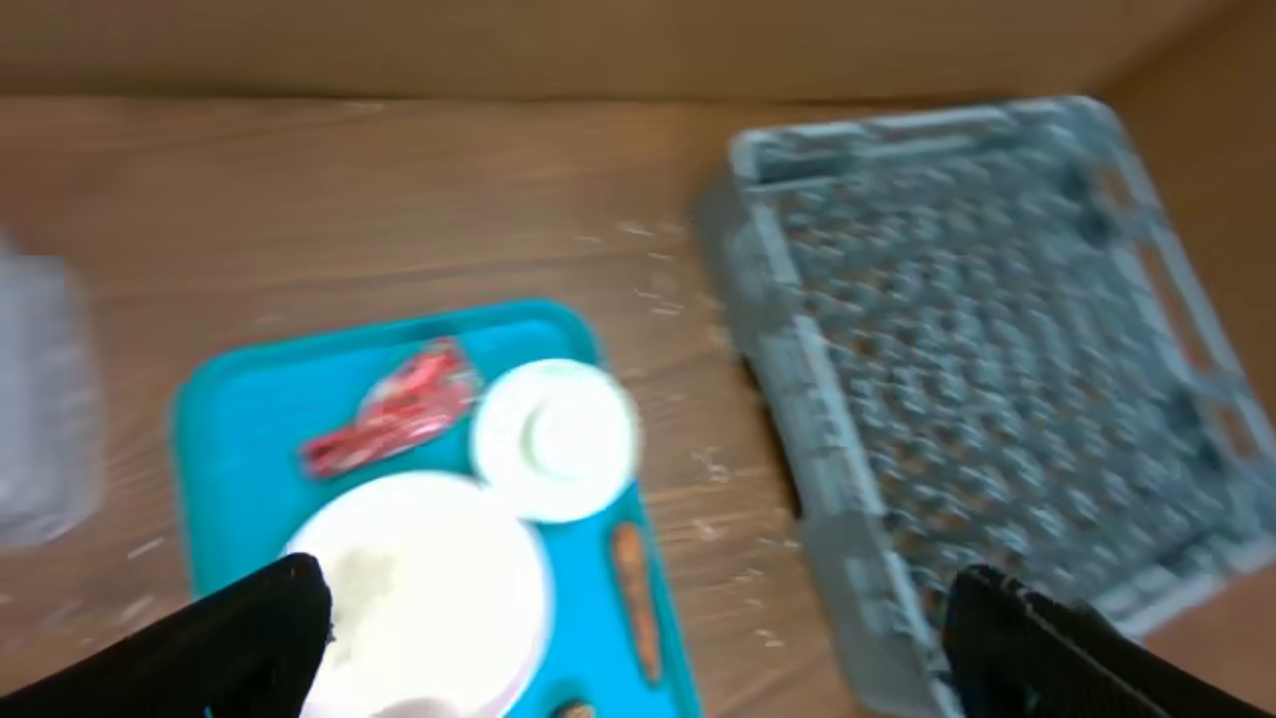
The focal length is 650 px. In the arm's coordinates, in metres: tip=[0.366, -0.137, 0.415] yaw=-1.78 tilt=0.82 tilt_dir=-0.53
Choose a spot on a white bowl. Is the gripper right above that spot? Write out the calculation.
White bowl: pixel (441, 647)
Spot straight below the gripper: (452, 571)
Gap right in the image ≈ -0.003 m
Gap up in the image ≈ -0.051 m
Image right, in the arm's axes = (cos(yaw), sin(yaw)) = (cos(-1.78), sin(-1.78)) = (-0.208, -0.978)
Image up, in the arm's axes = (-sin(yaw), cos(yaw)) = (0.978, -0.208)
Move = gap right · image right + gap up · image up = -0.003 · (-0.208, -0.978) + (-0.051) · (0.978, -0.208) = (-0.049, 0.014) m
New position = tip + move = (0.366, -0.137) + (-0.049, 0.014) = (0.317, -0.123) m
Distance to move = √((-0.049)² + 0.014²) = 0.051 m
Lined up (within 0.02 m)? 0.051 ≥ 0.02, so no
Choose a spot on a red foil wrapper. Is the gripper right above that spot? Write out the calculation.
Red foil wrapper: pixel (423, 397)
Spot straight below the gripper: (452, 571)
Gap right in the image ≈ -0.033 m
Gap up in the image ≈ 0.121 m
Image right, in the arm's axes = (cos(yaw), sin(yaw)) = (cos(-1.78), sin(-1.78)) = (-0.208, -0.978)
Image up, in the arm's axes = (-sin(yaw), cos(yaw)) = (0.978, -0.208)
Move = gap right · image right + gap up · image up = -0.033 · (-0.208, -0.978) + 0.121 · (0.978, -0.208) = (0.125, 0.007) m
New position = tip + move = (0.366, -0.137) + (0.125, 0.007) = (0.491, -0.130) m
Distance to move = √(0.125² + 0.007²) = 0.125 m
Lined up (within 0.02 m)? 0.125 ≥ 0.02, so no
